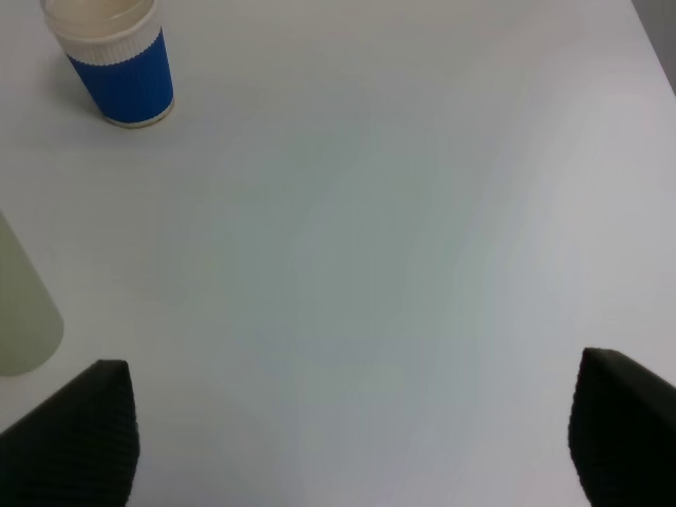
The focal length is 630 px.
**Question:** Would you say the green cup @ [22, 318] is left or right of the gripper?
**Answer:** From what I can see, left.

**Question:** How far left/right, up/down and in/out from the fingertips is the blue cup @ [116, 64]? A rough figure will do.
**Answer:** Move the gripper 15 centimetres to the left, 3 centimetres up and 35 centimetres forward.

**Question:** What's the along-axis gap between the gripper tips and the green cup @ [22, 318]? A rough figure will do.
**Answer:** Something like 21 centimetres.

